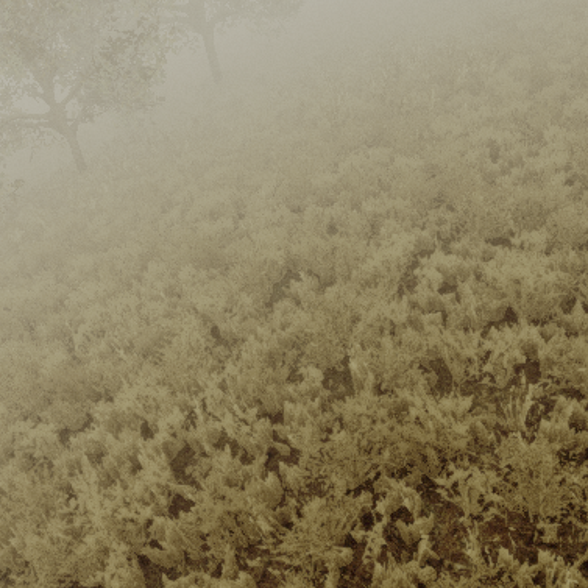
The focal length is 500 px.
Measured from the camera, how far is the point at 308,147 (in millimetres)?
11280

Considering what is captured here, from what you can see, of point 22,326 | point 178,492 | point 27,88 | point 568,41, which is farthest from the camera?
point 27,88

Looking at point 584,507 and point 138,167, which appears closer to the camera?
point 584,507

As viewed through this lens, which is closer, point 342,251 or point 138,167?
point 342,251

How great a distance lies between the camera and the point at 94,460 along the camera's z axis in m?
5.30

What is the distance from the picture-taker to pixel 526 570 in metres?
3.36

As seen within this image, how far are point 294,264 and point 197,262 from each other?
172cm

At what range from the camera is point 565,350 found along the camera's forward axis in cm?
443

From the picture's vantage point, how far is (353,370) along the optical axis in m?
5.07

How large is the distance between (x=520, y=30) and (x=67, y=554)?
1630 centimetres

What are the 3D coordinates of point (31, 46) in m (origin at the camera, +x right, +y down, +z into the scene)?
(-5.73, -5.42, 10.50)

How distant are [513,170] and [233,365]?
518cm

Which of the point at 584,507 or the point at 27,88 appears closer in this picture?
the point at 584,507

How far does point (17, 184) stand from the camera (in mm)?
12864

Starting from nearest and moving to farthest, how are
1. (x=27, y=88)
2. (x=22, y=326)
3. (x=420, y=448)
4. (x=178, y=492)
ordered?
1. (x=420, y=448)
2. (x=178, y=492)
3. (x=22, y=326)
4. (x=27, y=88)

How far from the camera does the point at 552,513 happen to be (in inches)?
146

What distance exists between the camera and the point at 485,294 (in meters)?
5.40

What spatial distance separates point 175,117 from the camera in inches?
717

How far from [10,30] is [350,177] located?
8209mm

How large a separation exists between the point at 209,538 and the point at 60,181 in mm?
12558

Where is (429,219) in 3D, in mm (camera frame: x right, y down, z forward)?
(1889, -1062, 7099)

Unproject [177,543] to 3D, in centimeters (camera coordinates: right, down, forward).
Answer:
(-100, 211, 423)

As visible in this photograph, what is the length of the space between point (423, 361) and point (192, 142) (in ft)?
33.7
